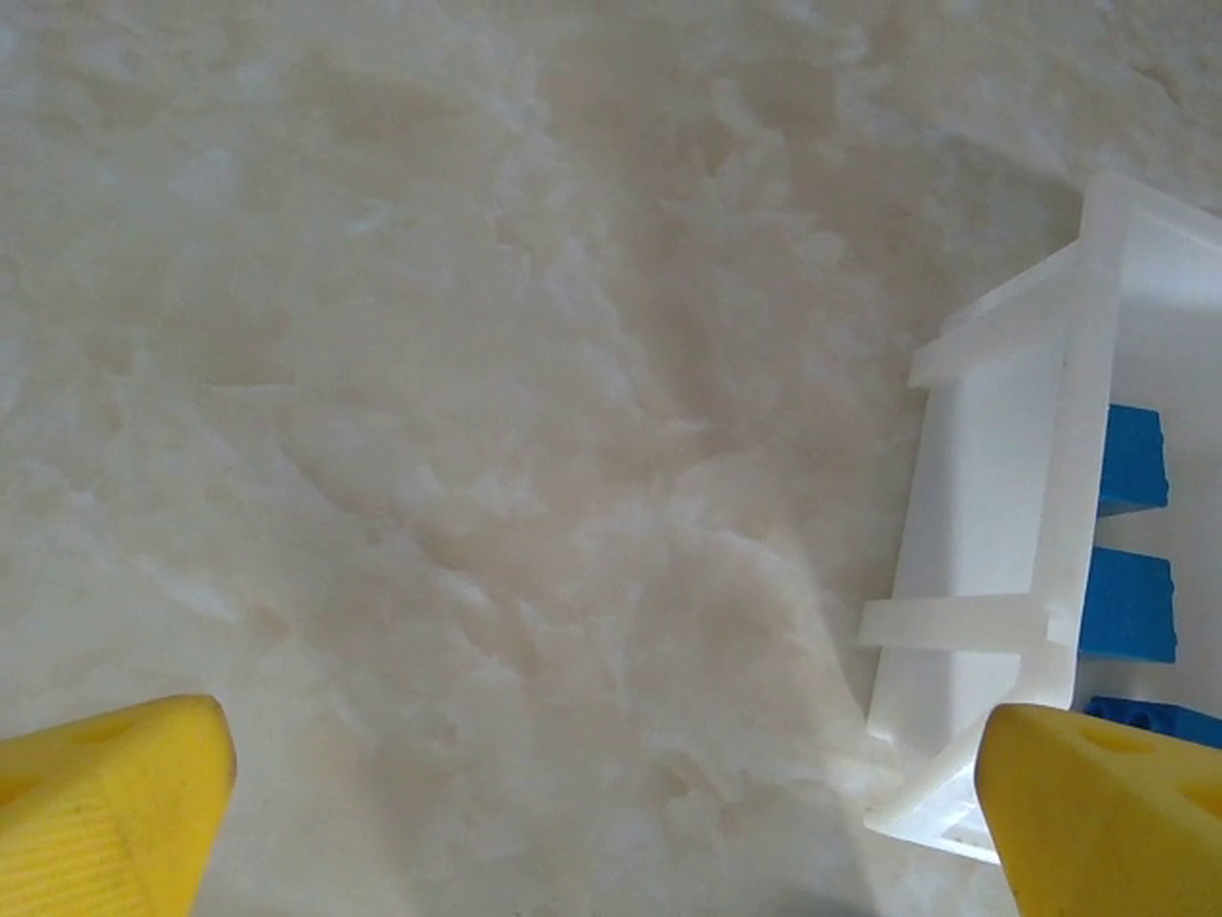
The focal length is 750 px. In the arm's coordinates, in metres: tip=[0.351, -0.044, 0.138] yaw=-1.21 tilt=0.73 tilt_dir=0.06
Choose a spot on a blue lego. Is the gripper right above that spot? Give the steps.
Blue lego: at (1127, 616)
Going straight down, the gripper lands at: (488, 688)
Error right in the image ≈ 0.186 m
Error up in the image ≈ 0.022 m
Image right, in the arm's axes = (cos(yaw), sin(yaw)) = (cos(-1.21), sin(-1.21)) = (0.353, -0.936)
Image up, in the arm's axes = (-sin(yaw), cos(yaw)) = (0.936, 0.353)
Move = error right × image right + error up × image up = 0.186 × (0.353, -0.936) + 0.022 × (0.936, 0.353) = (0.086, -0.166) m
New position = tip + move = (0.351, -0.044) + (0.086, -0.166) = (0.437, -0.210) m
Distance to move = √(0.086² + (-0.166)²) = 0.187 m
Lined up (within 0.02 m)? 0.187 ≥ 0.02, so no
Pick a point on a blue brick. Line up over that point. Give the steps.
Blue brick: at (1135, 486)
Going straight down, the gripper lands at: (488, 688)
Error right in the image ≈ 0.194 m
Error up in the image ≈ 0.061 m
Image right, in the arm's axes = (cos(yaw), sin(yaw)) = (cos(-1.21), sin(-1.21)) = (0.353, -0.936)
Image up, in the arm's axes = (-sin(yaw), cos(yaw)) = (0.936, 0.353)
Move = error right × image right + error up × image up = 0.194 × (0.353, -0.936) + 0.061 × (0.936, 0.353) = (0.126, -0.160) m
New position = tip + move = (0.351, -0.044) + (0.126, -0.160) = (0.477, -0.204) m
Distance to move = √(0.126² + (-0.160)²) = 0.204 m
Lined up to begin with (within 0.02 m)? 0.204 ≥ 0.02, so no
